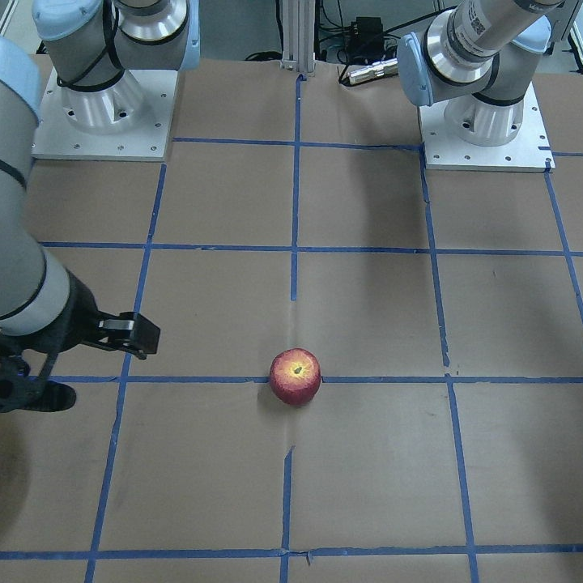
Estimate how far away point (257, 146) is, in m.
1.090
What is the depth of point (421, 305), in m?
0.931
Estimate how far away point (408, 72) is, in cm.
93.2
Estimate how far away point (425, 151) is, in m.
1.085
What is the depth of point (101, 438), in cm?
79.7
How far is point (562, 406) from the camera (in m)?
0.855
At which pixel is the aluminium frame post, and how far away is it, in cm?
(298, 18), 109.2 cm
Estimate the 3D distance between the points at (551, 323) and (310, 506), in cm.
48.4
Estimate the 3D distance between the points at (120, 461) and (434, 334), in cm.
50.0
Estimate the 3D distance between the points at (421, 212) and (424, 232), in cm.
4.9
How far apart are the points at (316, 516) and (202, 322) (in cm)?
34.3
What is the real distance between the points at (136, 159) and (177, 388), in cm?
46.2
